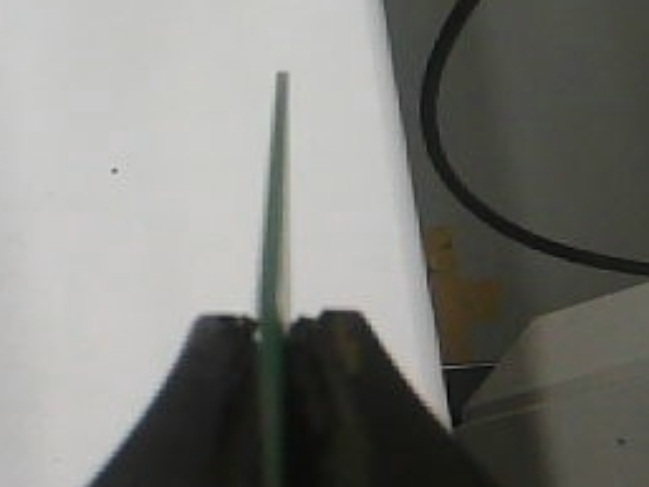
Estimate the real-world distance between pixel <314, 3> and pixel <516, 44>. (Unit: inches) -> about 38.6 inches
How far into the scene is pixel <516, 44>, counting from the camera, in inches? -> about 51.7 inches
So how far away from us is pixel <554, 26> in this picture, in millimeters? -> about 1331 millimeters
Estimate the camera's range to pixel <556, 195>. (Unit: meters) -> about 1.250 meters
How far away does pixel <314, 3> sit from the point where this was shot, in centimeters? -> about 36.5 centimeters
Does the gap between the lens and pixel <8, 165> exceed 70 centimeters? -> no
